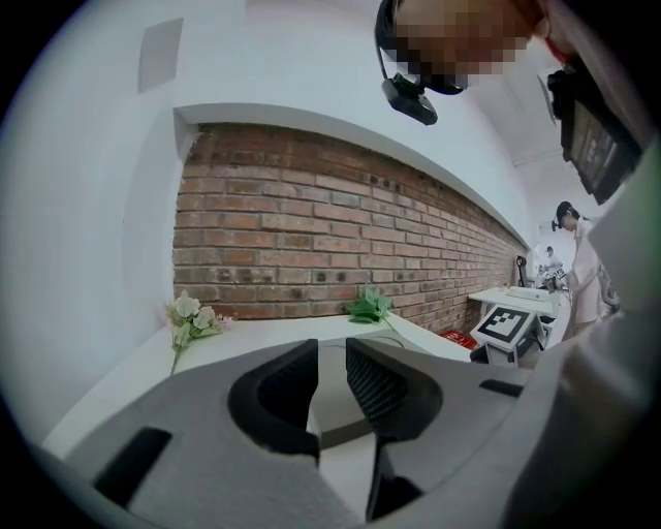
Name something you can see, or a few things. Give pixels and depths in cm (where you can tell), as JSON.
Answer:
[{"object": "plain white wall", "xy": [94, 208]}, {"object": "brick wall", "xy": [311, 249], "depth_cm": 53.2}]

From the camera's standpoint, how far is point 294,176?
0.500 meters

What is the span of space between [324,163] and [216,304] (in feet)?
2.061

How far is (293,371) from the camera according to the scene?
0.068 metres

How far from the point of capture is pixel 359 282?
1.971 feet

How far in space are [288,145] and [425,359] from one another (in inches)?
26.54

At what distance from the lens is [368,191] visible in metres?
0.603

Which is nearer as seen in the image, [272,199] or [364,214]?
[272,199]

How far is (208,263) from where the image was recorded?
417 millimetres

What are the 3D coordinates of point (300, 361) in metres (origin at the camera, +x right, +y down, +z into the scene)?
(-0.017, 0.052, 0.075)

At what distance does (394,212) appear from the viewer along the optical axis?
651 millimetres

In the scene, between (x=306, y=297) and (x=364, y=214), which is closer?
(x=306, y=297)

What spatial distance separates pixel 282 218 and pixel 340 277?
0.291m

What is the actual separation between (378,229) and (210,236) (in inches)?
24.30

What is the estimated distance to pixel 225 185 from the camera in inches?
16.65

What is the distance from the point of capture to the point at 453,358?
0.278 meters

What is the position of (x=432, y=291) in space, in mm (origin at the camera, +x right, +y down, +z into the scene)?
(556, 156, 764)

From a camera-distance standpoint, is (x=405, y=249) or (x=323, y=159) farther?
(x=405, y=249)
